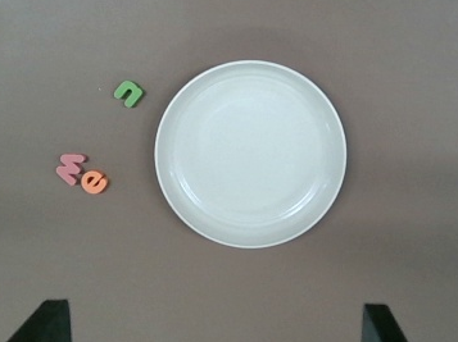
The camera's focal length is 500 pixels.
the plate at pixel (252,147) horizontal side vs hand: Right.
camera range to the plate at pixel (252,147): 53.1 centimeters.
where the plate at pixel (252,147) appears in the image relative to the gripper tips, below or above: Above.
